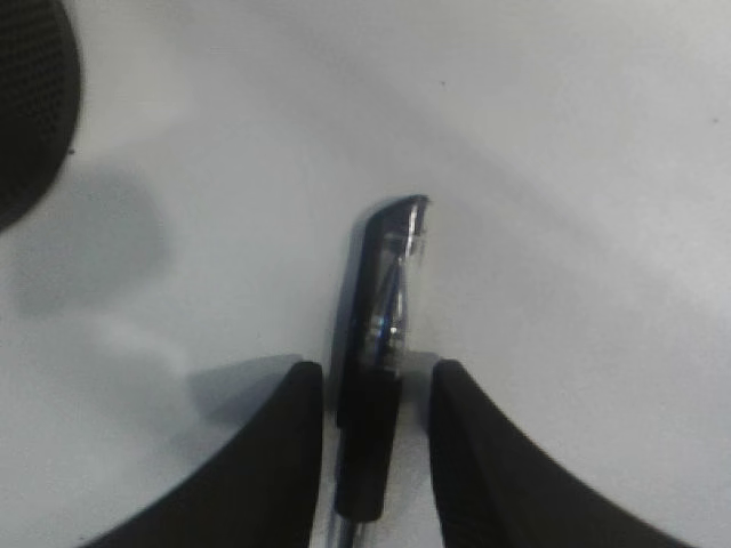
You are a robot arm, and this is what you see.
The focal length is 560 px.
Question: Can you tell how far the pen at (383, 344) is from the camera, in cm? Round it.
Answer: 12 cm

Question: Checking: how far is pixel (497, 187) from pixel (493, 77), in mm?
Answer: 23 mm

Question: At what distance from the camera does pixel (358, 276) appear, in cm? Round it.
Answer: 12 cm

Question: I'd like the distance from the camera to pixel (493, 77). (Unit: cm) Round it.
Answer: 12 cm

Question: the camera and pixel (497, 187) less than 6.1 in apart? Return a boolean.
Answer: true

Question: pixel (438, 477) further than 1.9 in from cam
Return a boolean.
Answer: true

